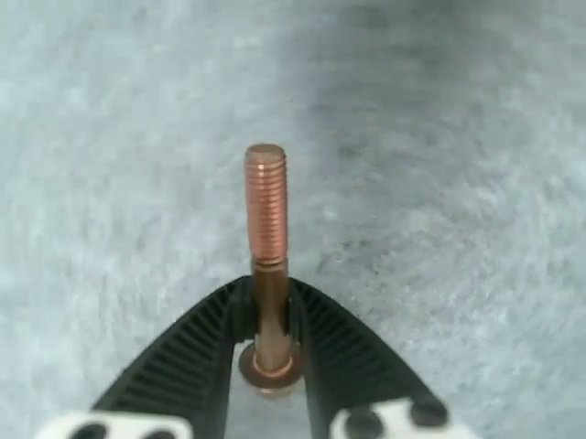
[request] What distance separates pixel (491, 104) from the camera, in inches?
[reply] 7 in.
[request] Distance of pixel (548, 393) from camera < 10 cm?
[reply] No.
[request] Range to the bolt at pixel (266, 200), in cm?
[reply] 10 cm.
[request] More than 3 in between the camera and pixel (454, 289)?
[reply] Yes.
